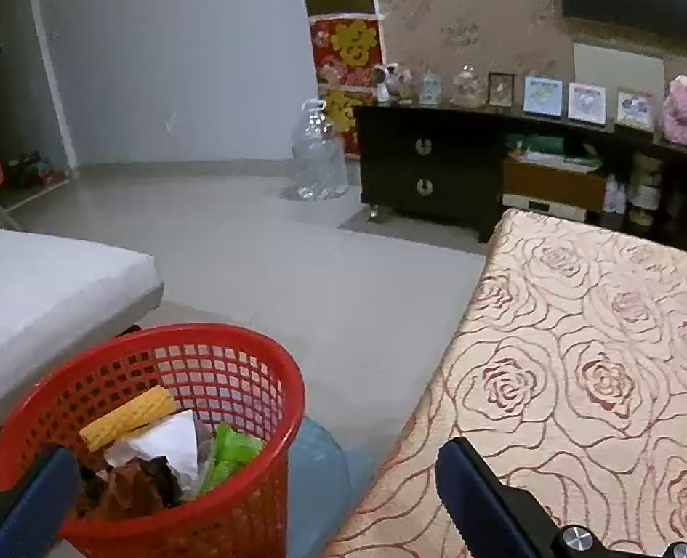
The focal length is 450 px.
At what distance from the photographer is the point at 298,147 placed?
1.911 m

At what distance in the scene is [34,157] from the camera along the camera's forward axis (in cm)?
335.6

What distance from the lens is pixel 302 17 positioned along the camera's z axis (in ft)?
6.015

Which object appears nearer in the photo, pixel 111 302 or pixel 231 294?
pixel 111 302

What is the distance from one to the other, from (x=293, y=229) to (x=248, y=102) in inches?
37.45

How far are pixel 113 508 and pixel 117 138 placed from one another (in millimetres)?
3211

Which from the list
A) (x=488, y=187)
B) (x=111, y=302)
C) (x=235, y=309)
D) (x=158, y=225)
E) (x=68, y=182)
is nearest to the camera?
(x=111, y=302)

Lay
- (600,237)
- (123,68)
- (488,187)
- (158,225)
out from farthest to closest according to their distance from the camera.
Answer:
(123,68) > (158,225) > (488,187) > (600,237)

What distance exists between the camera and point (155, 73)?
238.3 centimetres

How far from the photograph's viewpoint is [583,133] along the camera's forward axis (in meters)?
1.178

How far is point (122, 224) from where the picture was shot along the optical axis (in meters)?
1.991

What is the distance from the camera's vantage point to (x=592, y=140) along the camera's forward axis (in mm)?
1264

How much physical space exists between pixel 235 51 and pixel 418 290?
5.384 ft

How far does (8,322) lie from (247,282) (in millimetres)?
960

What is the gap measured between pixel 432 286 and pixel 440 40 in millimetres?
1065

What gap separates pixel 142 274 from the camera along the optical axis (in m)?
0.563

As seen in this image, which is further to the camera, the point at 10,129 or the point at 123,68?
the point at 10,129

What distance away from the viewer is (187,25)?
2112 mm

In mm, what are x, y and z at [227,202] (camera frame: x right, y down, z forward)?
(-540, -370, 2057)

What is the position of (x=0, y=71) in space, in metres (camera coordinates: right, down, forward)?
(-3.157, -2.174, 3.068)

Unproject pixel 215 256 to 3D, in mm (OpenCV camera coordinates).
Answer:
(-455, -86, 1564)

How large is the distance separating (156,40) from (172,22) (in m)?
0.186

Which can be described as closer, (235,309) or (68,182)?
(235,309)
